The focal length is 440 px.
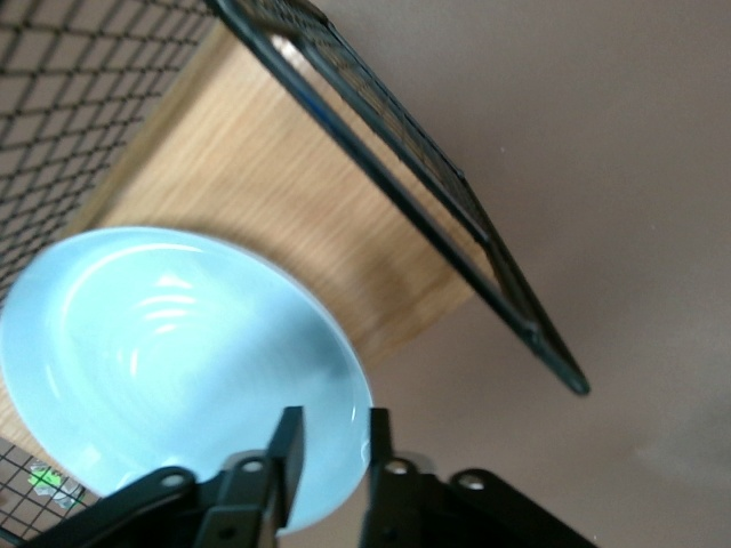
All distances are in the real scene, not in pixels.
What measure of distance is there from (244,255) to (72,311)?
9.9 centimetres

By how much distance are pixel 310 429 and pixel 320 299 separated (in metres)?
0.07

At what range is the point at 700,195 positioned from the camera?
33.2 centimetres

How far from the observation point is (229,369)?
220 millimetres

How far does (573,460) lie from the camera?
45.1 cm

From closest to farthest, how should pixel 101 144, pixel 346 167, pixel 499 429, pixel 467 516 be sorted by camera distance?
pixel 467 516 → pixel 346 167 → pixel 101 144 → pixel 499 429

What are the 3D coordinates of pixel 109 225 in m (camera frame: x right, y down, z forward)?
(-0.117, -0.023, 0.198)

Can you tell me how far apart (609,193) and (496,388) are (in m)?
0.20

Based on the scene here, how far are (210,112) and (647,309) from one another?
37.4 cm

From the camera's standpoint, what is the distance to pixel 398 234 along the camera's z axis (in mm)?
187

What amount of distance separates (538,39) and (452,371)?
0.911 feet

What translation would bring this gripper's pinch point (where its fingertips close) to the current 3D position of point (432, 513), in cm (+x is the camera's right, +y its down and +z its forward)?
(2.6, -0.2, -5.7)

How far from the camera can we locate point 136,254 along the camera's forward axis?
194 millimetres

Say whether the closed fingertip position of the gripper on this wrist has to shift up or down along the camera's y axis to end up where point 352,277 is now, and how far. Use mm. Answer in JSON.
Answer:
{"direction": "up", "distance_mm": 59}

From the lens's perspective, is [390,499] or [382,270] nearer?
[390,499]

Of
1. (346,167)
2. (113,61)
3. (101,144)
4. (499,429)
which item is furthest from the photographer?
(499,429)

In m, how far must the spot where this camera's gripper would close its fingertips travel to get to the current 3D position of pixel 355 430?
0.04

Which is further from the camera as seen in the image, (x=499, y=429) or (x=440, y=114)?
(x=499, y=429)

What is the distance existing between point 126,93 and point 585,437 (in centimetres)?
51.0

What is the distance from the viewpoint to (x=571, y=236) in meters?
0.35

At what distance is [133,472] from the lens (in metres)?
0.25

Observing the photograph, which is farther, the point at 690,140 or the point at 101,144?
the point at 101,144

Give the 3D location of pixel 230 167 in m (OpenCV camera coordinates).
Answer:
(-0.057, -0.045, 0.181)

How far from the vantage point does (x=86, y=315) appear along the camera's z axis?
214 millimetres

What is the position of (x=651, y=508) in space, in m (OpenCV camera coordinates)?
(0.307, 0.252, 0.474)

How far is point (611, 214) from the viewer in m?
0.34

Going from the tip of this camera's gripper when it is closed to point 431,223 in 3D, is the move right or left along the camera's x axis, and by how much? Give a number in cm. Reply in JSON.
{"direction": "right", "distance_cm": 2.5}
